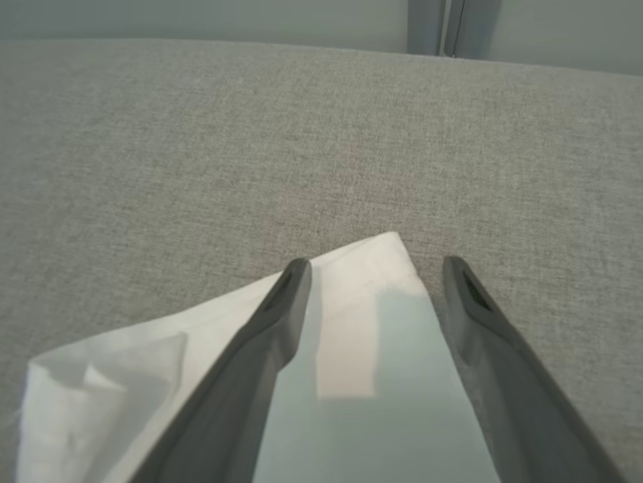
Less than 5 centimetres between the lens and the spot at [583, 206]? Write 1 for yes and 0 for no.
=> 0
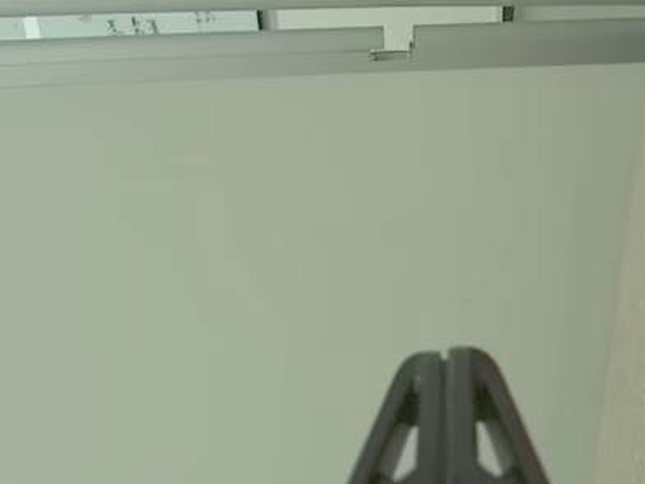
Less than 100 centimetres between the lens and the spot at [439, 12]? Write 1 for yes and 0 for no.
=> 1
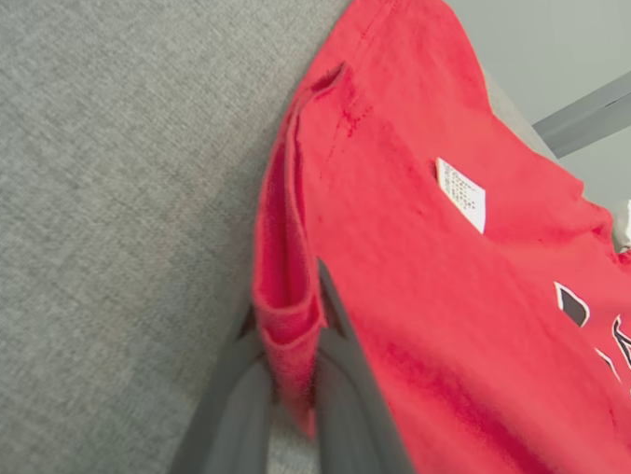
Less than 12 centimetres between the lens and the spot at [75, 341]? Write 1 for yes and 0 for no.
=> 1
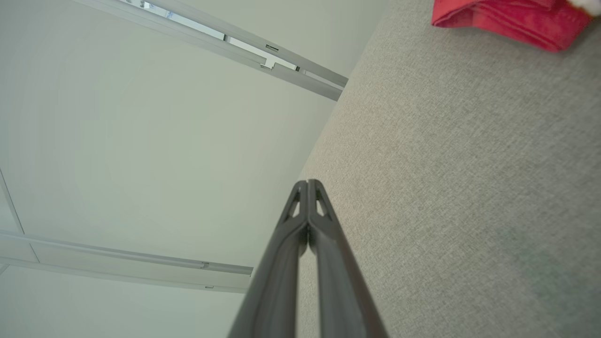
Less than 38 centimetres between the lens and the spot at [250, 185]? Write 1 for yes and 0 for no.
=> 0
